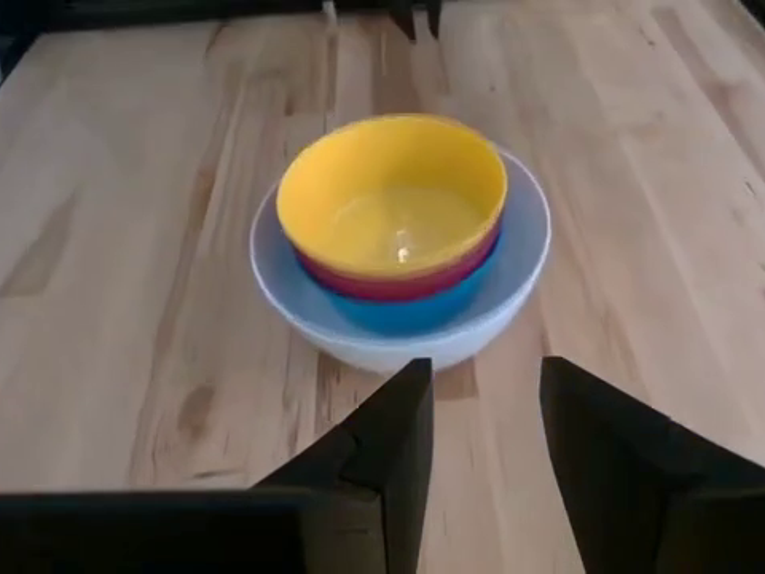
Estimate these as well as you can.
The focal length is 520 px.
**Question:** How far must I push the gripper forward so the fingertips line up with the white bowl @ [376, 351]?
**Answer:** approximately 11.6 cm

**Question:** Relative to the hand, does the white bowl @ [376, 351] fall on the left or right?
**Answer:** left

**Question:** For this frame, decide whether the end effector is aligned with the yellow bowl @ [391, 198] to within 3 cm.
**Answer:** no

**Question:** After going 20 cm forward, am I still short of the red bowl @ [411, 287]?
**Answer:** no

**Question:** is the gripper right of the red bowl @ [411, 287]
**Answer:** yes

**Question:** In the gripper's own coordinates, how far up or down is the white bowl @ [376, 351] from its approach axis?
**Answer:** down by 5.5 cm

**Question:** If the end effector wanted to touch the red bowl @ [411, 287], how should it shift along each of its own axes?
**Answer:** left by 2.5 cm, down by 3.0 cm, forward by 13.2 cm

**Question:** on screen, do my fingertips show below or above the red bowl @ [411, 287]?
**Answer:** below

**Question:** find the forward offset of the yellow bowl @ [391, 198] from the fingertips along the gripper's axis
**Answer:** approximately 21.8 cm

